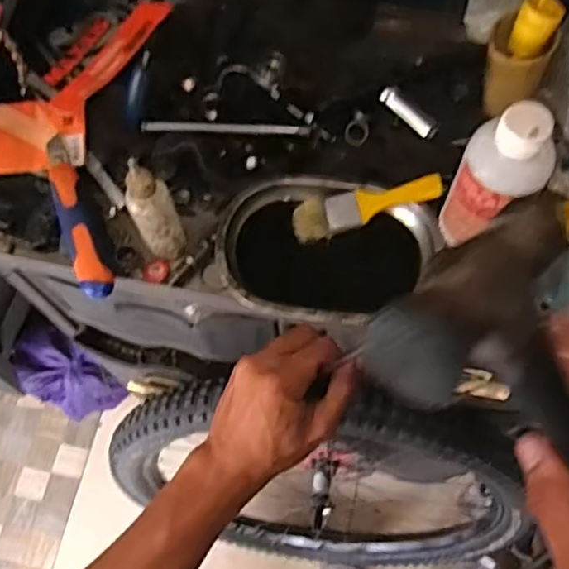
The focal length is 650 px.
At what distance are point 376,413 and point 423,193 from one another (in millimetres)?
280

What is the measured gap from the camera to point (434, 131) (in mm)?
715

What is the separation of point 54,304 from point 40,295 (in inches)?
1.18

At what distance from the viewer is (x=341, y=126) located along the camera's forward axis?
28.45 inches

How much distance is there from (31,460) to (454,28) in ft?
4.103

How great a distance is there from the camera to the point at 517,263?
0.272 m

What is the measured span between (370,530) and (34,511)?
746mm

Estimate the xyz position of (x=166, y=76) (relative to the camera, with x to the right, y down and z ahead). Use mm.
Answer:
(-133, -235, 760)

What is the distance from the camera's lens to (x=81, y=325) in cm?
93.7

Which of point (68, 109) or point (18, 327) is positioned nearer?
point (68, 109)

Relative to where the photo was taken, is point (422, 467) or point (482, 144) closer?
point (482, 144)

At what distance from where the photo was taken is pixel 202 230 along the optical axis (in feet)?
2.289

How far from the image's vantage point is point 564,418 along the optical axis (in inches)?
11.05

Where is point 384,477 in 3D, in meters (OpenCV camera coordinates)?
(0.211, 0.408, 1.331)

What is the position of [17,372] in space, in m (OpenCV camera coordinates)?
(-0.581, 0.194, 1.420)

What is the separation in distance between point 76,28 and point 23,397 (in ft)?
3.334

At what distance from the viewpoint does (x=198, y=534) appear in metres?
0.431

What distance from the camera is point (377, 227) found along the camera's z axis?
66.0cm

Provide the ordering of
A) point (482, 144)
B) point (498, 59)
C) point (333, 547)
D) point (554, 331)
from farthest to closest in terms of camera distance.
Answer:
point (333, 547) → point (498, 59) → point (482, 144) → point (554, 331)

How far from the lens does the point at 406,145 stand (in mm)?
714

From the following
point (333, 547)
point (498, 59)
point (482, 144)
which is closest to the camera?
point (482, 144)

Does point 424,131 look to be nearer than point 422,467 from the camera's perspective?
Yes

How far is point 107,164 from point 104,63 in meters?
0.106
